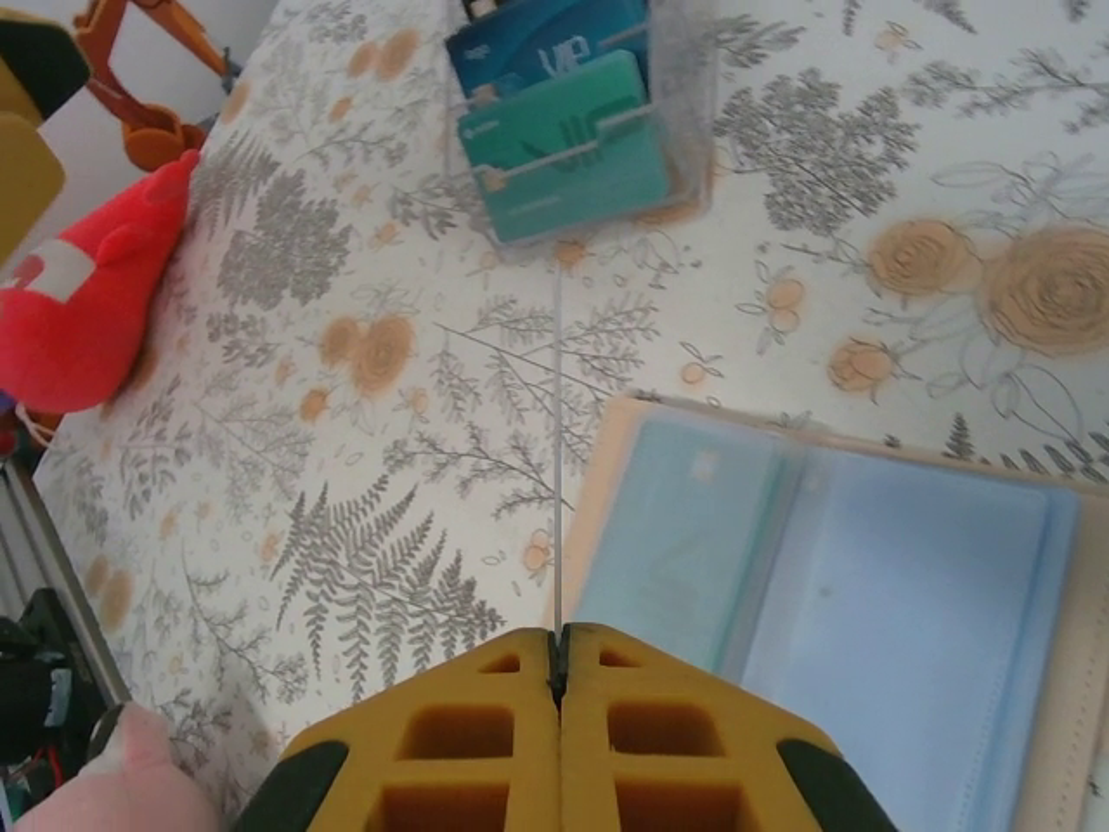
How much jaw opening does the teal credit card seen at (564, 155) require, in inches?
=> 2.2 in
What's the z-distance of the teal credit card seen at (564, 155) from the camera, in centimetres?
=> 26.8 cm
